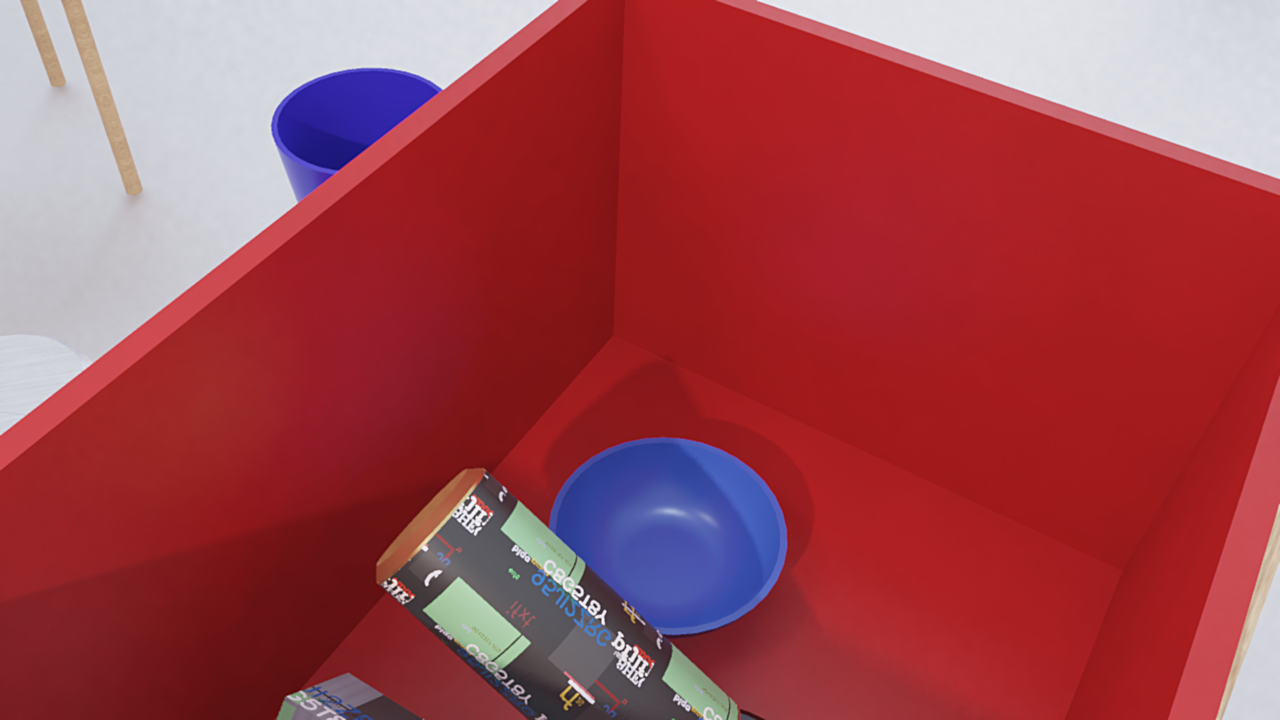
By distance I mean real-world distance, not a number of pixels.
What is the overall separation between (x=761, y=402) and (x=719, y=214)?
115 millimetres

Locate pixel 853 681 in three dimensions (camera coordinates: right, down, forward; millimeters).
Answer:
(92, 139, 527)

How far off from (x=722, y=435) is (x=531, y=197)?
0.172 meters

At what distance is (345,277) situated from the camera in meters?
0.420

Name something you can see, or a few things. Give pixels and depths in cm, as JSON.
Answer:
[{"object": "bowl", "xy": [675, 531], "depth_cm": 57.2}]

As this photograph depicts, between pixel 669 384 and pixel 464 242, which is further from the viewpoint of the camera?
pixel 669 384

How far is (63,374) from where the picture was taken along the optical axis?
0.487 meters

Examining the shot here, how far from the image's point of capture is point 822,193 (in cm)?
52.6

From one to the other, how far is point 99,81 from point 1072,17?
191.5cm

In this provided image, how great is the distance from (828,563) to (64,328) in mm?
1618

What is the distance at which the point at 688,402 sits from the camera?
0.633 m

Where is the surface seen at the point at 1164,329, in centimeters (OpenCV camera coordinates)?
(20.5, -1.2, 47.8)

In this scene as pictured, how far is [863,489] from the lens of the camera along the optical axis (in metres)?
0.599

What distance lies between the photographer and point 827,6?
101.88 inches

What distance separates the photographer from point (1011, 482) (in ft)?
1.884

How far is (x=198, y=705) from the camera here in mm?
449

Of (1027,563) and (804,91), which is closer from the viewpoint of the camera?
(804,91)

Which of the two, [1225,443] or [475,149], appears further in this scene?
[475,149]
